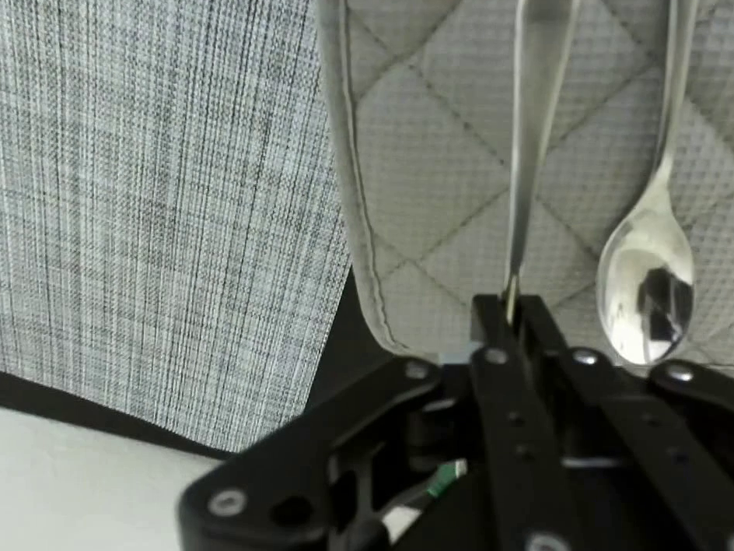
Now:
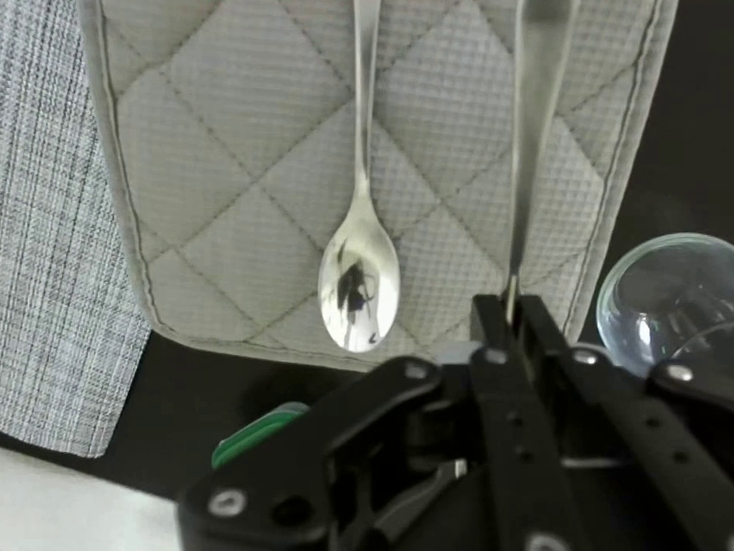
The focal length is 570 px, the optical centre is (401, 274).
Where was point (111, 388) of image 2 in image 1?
[292, 392]
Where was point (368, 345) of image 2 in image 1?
[658, 353]
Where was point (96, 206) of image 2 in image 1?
[269, 211]
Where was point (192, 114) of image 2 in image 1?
[447, 109]
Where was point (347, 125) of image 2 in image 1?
[644, 100]
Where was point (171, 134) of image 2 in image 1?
[420, 136]
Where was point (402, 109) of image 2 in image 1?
[720, 71]
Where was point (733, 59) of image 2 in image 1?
out of view
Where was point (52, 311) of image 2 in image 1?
[229, 321]
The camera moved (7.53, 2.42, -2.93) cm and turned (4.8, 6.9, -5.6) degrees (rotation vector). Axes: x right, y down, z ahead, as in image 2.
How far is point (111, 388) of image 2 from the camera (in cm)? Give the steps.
In image 1: (292, 392)
Lens distortion: small
Without the rotation = (292, 392) rotated by (-4.8, -6.9, 5.6) degrees = (202, 432)
Parallax in x = 202 - 111 = 91 px
Pixels from centre = 202 - 401 = -199 px
Depth = (focal length * move right - pixels from centre * move ahead) / parallax = (570 * 7.53 - (-199) * (-2.93)) / 91 = (4292.1 - 583.07) / 91 = 3709.03 / 91 = 40.8 cm
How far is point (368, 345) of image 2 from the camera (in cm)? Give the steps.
In image 1: (658, 353)
Lens distortion: small
Without the rotation = (658, 353) rotated by (-4.8, -6.9, 5.6) degrees = (572, 419)
Parallax in x = 572 - 368 = 204 px
Pixels from centre = 572 - 401 = 171 px
Depth = (focal length * move right - pixels from centre * move ahead) / parallax = (570 * 7.53 - 171 * (-2.93)) / 204 = (4292.1 - (-501.03)) / 204 = 4793.13 / 204 = 23.5 cm
